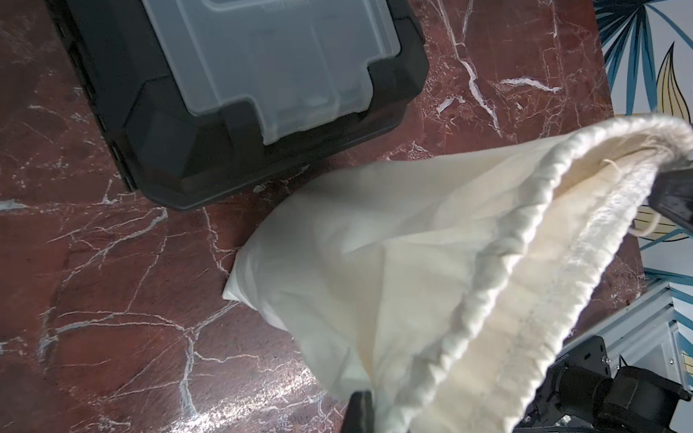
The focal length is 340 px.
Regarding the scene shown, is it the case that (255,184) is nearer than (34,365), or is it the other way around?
(255,184)

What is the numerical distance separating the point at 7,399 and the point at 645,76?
911 millimetres

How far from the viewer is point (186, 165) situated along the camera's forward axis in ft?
0.59

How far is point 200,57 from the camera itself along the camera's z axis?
6.83 inches

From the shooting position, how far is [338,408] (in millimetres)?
379

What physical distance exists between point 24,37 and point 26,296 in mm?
199

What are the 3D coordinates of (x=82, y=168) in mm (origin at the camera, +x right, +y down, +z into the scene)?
(-225, -39, 311)

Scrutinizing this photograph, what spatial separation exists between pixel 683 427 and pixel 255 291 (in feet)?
1.49

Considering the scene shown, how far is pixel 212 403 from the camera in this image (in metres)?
0.34

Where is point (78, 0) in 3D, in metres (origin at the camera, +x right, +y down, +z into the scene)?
(-0.124, -0.095, 0.168)

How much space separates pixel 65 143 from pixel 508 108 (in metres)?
0.51

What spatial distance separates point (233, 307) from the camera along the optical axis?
347 mm

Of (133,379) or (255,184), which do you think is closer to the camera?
(255,184)

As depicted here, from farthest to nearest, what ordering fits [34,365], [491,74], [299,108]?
1. [491,74]
2. [34,365]
3. [299,108]

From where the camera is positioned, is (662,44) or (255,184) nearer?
(255,184)

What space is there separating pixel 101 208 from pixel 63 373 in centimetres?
12.9

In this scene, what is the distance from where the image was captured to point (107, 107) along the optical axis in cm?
17.6

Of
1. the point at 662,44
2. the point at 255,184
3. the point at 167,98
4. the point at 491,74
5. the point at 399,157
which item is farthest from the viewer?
the point at 662,44

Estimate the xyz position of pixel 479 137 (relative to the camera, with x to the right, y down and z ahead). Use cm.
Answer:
(18.7, -10.4, 46.2)

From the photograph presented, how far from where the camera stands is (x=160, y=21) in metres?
0.17

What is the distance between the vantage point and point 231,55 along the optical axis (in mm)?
178

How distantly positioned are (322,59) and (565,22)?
549mm

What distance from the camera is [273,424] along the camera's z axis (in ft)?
1.17
